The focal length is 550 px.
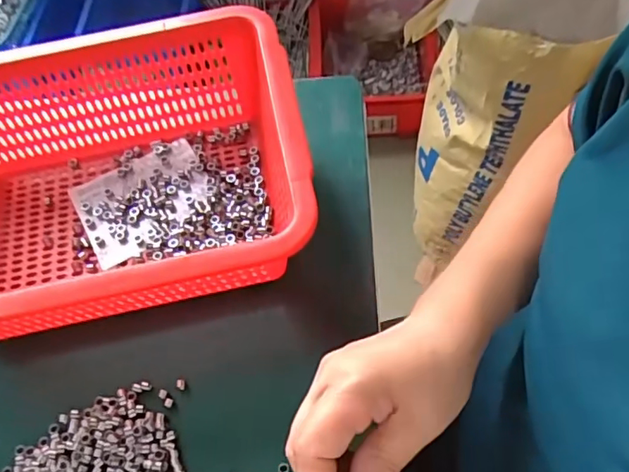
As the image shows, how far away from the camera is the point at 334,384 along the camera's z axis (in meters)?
0.269

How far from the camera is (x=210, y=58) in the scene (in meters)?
0.467

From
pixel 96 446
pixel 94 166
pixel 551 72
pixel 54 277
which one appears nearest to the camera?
pixel 96 446

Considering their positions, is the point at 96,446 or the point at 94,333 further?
the point at 94,333

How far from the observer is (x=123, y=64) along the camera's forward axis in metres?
0.463

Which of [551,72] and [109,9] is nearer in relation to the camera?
[551,72]

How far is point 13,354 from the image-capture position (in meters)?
0.408

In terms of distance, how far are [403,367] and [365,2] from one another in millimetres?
1589

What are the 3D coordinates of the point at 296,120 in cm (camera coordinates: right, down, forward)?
(-1.2, -7.7, 38.4)

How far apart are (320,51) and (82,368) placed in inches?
56.84

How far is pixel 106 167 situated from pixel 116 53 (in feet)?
0.321

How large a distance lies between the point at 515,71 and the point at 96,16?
119.1 cm

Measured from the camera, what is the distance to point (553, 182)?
0.362 metres

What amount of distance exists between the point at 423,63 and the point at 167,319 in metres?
1.397

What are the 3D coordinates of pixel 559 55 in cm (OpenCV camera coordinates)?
(35.6, -25.9, 80.2)

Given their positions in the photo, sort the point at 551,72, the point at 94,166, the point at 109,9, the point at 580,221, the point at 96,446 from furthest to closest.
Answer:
the point at 109,9 > the point at 551,72 > the point at 94,166 > the point at 96,446 > the point at 580,221

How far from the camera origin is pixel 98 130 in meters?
0.500

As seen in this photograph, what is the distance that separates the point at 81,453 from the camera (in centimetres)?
37.1

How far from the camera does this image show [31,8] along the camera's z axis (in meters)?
1.542

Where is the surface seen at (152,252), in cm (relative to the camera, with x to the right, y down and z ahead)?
(-12.9, 1.5, 44.7)

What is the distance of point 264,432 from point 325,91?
31.2 cm

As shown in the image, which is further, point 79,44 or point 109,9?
point 109,9

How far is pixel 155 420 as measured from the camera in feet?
1.233
